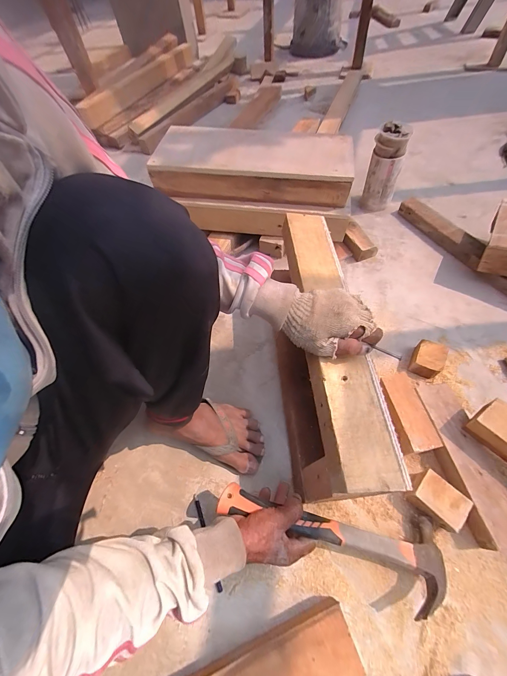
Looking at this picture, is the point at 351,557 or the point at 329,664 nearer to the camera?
the point at 329,664

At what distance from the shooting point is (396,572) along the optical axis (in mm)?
421

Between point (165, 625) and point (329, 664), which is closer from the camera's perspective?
point (329, 664)

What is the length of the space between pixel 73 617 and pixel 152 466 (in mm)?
289

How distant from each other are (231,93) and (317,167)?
3.610 feet

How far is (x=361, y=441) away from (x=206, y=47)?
2875 mm

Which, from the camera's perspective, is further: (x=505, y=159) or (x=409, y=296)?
(x=505, y=159)

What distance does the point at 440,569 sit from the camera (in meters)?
0.388

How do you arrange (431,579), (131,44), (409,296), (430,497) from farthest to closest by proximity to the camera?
(131,44)
(409,296)
(430,497)
(431,579)

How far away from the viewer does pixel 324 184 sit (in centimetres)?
64.7

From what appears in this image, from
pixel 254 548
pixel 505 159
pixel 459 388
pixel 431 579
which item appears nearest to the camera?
pixel 254 548

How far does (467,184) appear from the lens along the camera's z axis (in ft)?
3.060

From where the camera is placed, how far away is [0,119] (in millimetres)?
139

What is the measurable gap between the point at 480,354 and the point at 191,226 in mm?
676

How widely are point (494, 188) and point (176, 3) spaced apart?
5.686 feet

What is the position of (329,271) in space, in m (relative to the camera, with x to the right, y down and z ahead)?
(0.133, -0.116, 0.486)

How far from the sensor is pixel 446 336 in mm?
635

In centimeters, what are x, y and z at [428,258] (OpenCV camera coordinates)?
(47.8, -21.6, 76.2)

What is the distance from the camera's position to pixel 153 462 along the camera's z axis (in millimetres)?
535

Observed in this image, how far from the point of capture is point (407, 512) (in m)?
0.458

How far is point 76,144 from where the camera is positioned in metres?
0.189

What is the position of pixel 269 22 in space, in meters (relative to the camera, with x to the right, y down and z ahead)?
(0.074, -1.454, 1.287)

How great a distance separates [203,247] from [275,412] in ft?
1.353
